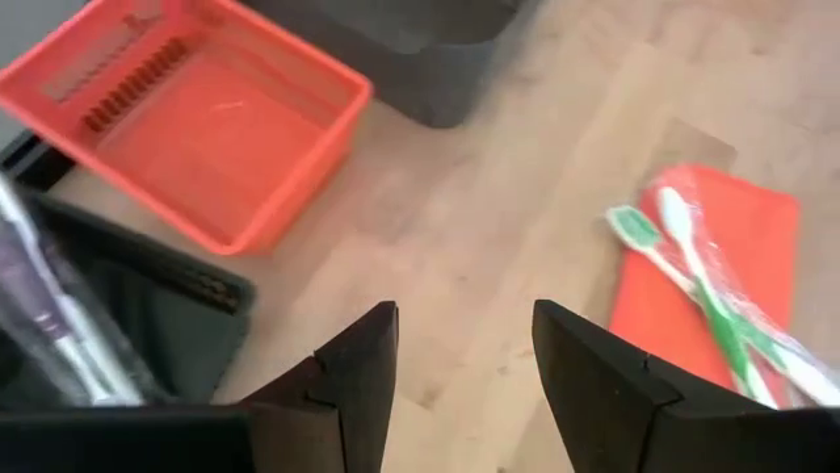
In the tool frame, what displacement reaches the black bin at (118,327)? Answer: It's 0.155 m to the left, 0.052 m down and 0.077 m forward.
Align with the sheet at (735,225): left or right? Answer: Right, as far as I can tell.
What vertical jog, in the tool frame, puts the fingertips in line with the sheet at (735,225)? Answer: The up/down offset of the sheet at (735,225) from the tool axis, in gripper coordinates, is 0.026 m down.
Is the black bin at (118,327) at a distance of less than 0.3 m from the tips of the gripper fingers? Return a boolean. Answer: true
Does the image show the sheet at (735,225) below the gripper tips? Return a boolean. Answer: False.
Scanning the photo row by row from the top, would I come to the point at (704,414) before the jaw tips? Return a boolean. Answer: False.
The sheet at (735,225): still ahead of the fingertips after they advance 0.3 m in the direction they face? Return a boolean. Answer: false
